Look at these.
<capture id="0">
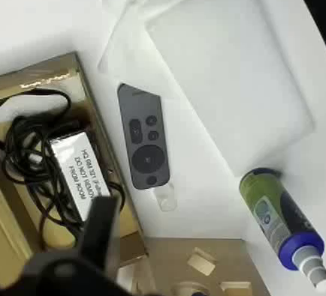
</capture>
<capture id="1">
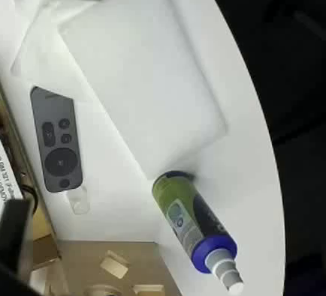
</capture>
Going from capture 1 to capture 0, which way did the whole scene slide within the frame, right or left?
right
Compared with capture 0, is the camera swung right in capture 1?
yes
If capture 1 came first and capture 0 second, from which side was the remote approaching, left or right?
left
